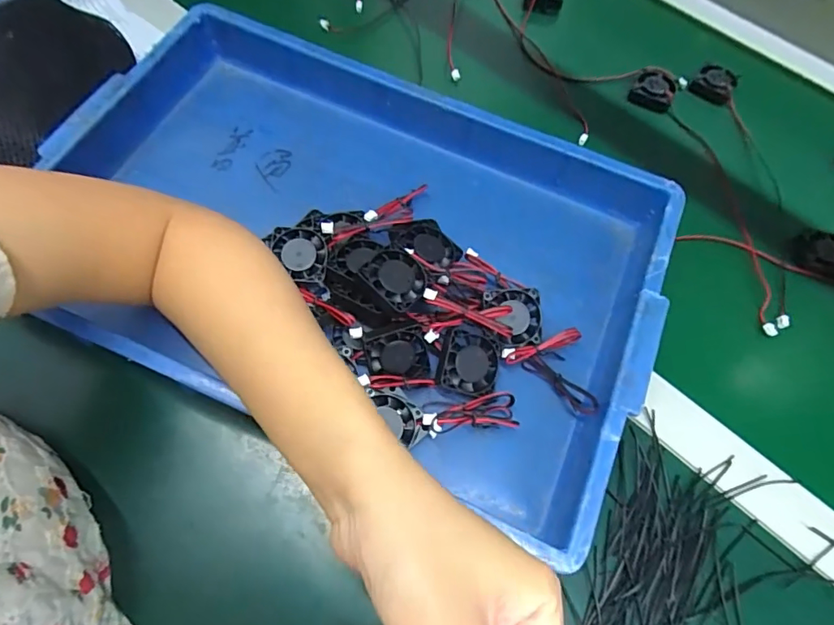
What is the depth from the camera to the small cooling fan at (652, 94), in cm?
48.9
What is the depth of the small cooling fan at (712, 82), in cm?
49.6
